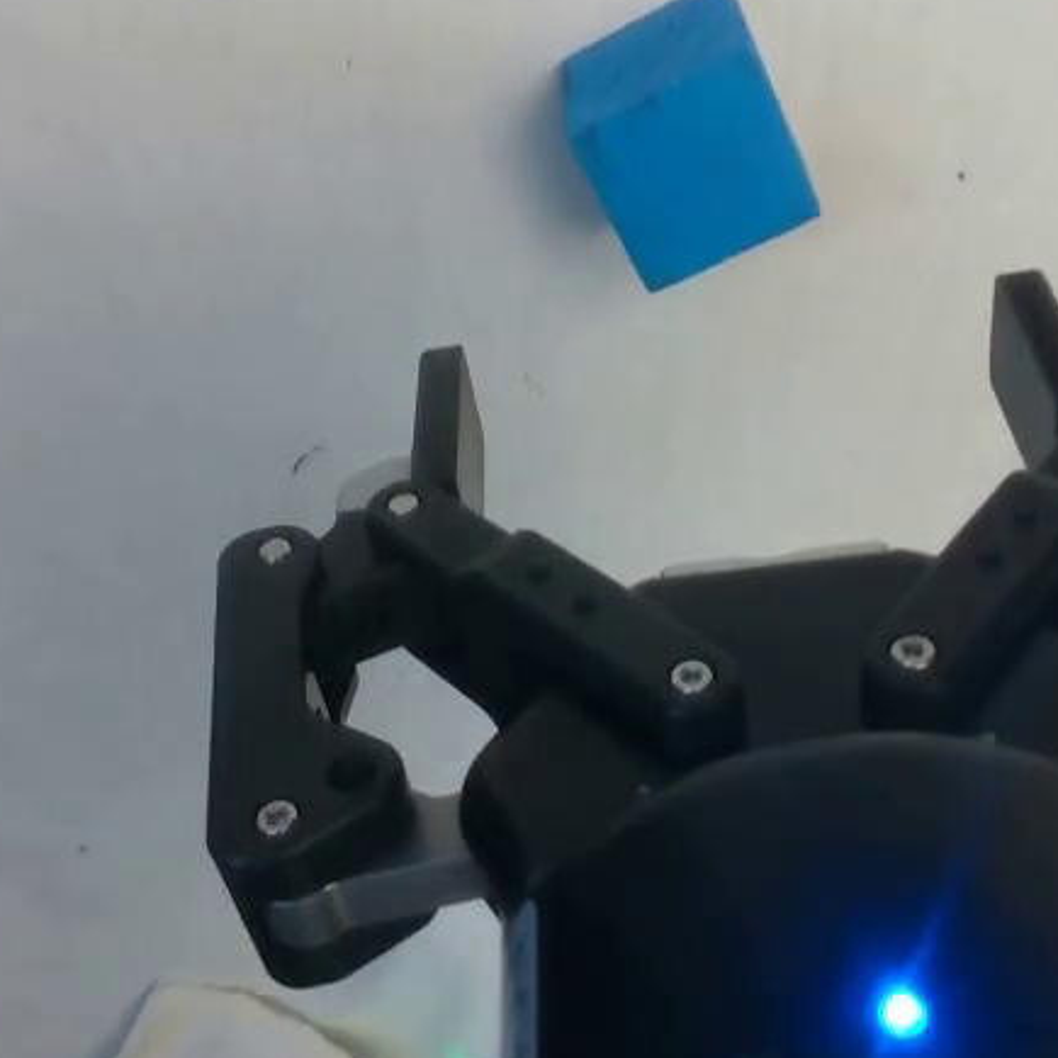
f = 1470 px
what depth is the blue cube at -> 14.1 inches.
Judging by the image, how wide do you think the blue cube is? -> 1.9 inches.
